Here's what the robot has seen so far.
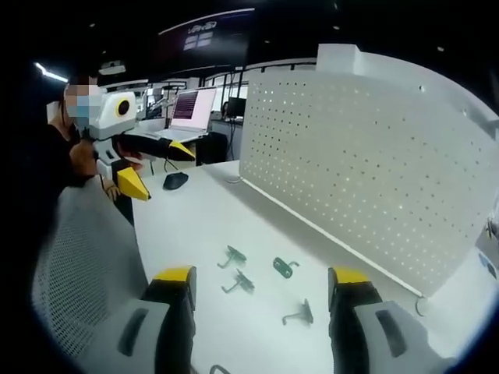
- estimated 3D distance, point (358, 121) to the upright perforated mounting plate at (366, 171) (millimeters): 98
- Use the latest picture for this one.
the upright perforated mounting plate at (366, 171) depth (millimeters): 268
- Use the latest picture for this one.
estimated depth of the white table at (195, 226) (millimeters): 346
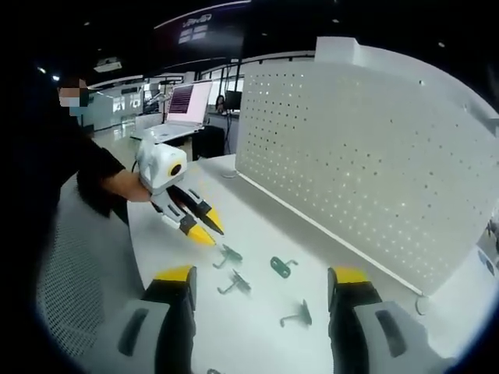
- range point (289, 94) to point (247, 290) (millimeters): 406
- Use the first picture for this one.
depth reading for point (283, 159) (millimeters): 424
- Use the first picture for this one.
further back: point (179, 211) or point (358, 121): point (179, 211)
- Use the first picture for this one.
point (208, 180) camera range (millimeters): 555
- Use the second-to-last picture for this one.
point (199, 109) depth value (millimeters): 714
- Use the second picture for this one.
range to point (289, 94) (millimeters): 332
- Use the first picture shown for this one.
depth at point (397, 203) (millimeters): 228
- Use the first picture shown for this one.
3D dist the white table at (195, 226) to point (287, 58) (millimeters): 4270
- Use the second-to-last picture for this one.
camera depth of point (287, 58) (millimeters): 2976
